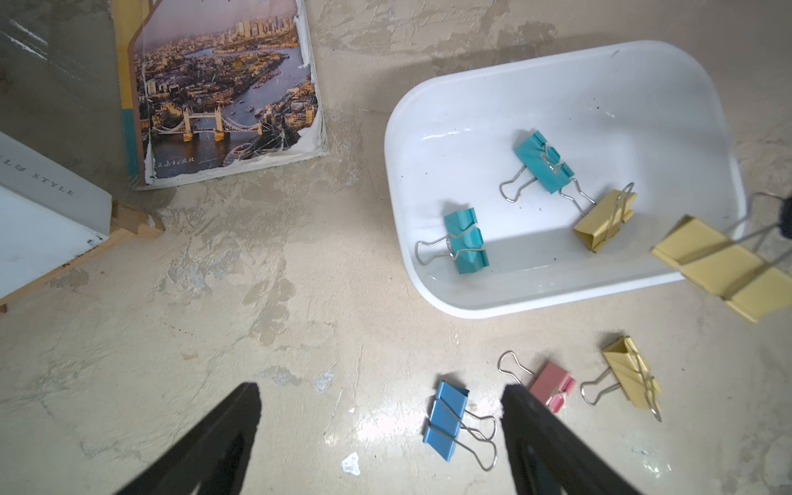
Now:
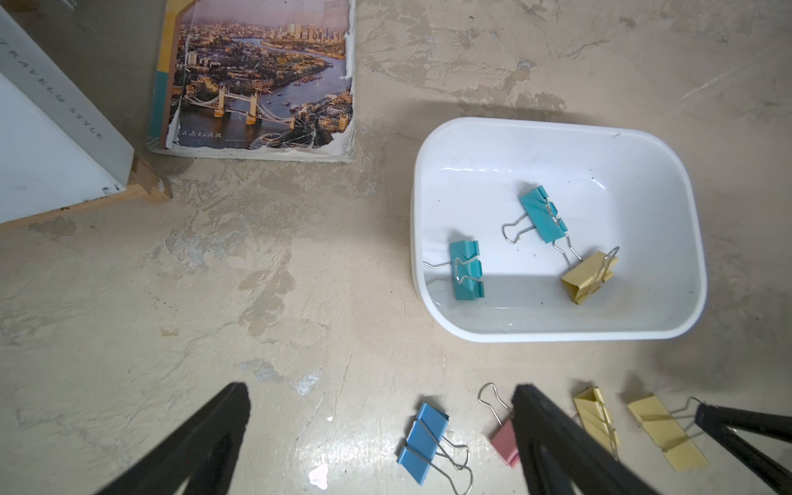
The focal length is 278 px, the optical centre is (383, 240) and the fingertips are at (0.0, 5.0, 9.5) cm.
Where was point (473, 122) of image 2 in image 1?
[441, 82]
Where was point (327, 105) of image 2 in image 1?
[291, 100]
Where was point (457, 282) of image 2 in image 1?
[452, 257]
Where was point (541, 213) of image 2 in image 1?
[540, 162]
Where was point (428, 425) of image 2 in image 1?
[448, 403]
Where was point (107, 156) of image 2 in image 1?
[82, 211]
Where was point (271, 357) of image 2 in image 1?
[286, 362]
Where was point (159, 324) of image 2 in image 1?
[179, 350]
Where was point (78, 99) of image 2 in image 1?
[42, 164]
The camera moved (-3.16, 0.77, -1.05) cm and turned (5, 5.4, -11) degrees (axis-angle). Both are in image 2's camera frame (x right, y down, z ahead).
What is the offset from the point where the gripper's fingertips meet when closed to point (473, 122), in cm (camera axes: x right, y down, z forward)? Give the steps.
Match in image 1: (441, 82)
Lens distortion: small
Without the rotation = (441, 82) rotated by (-5, -5.4, 11) degrees = (437, 126)
Parallax in x = 437 - 473 = -36 px
Pixels from centre = 437 - 383 = 54 px
Depth = (focal length · move right - pixels from centre · move ahead) / parallax = (278 · (-3.16) - 54 · (-1.05)) / (-36) = (-878.48 - (-56.7)) / (-36) = -821.78 / (-36) = 22.8 cm
Right of the camera ≈ 7.4 cm
Down from the camera ≈ -9.1 cm
Offset = (right, down, depth) - fingertips = (7.4, -9.1, 22.8) - (0.0, 5.0, 9.5) = (7.4, -14.1, 13.3) cm
Is that point where the fingertips would close? no
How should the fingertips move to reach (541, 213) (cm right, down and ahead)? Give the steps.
Match in image 1: (540, 162)
Lens distortion: small
Without the rotation = (540, 162) rotated by (-5, -5.4, 11) degrees = (514, 217)
Parallax in x = 514 - 541 = -27 px
Pixels from centre = 514 - 383 = 131 px
Depth = (focal length · move right - pixels from centre · move ahead) / parallax = (278 · (-3.16) - 131 · (-1.05)) / (-27) = (-878.48 - (-137.55)) / (-27) = -740.93 / (-27) = 27.4 cm
Right of the camera = (x - centre x) · depth / focal length = (541 - 383) · 27.4 / 278 = 15.6 cm
Down from the camera = (y - centre y) · depth / focal length = (213 - 240) · 27.4 / 278 = -2.7 cm
Offset = (right, down, depth) - fingertips = (15.6, -2.7, 27.4) - (0.0, 5.0, 9.5) = (15.6, -7.7, 17.9) cm
Is that point where the fingertips would close? no
